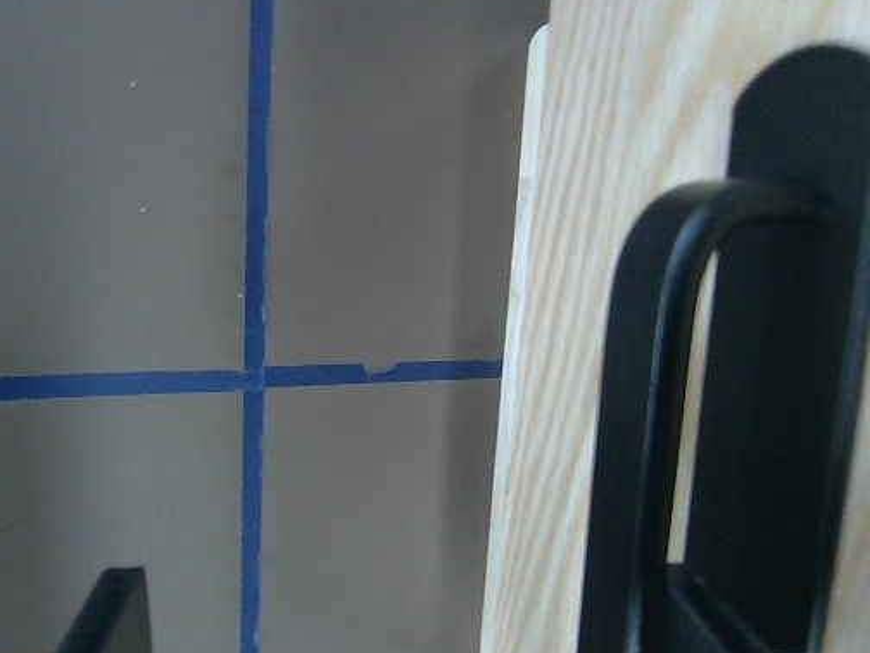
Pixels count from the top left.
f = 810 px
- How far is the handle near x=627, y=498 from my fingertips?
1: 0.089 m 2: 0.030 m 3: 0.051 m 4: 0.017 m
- 3
